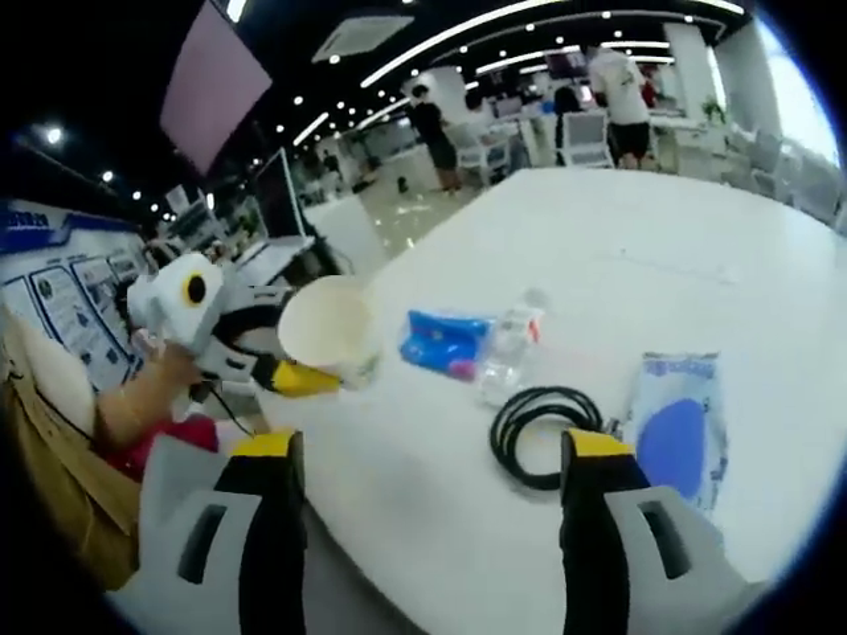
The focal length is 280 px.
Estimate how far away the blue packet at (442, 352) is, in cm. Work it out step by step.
Physical size ≈ 7.8 cm
Edges: (438, 372), (451, 315)
Size in pixels = sqrt((451 - 438)^2 + (372 - 315)^2) = 58 px
Depth = focal length * physical size / size in pixels = 280 * 7.8 / 58 = 37.7 cm
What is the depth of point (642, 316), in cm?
29.5
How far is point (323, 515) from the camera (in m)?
0.24
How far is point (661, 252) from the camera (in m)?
0.36
